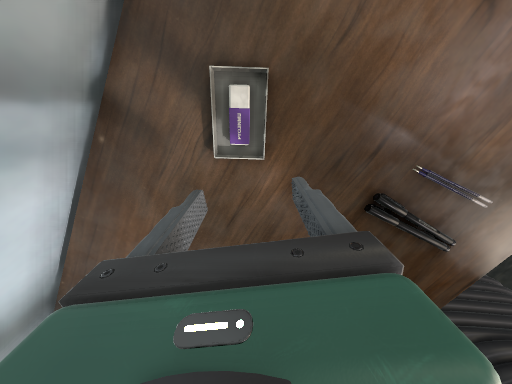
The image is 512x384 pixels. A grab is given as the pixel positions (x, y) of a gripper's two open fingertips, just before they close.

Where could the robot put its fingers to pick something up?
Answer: [[398, 236], [423, 210]]

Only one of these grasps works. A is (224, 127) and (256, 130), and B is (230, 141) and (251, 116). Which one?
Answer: A

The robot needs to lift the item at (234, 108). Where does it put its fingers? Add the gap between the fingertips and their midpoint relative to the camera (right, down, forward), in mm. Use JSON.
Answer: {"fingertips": [[223, 118], [258, 117]], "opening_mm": 40, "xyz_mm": [-18, -85, 215]}

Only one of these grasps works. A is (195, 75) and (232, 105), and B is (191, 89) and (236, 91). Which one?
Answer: B

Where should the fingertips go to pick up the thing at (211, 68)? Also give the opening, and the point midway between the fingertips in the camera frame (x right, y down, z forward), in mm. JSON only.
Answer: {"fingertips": [[204, 115], [225, 116]], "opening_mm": 24, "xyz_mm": [-47, -87, 214]}

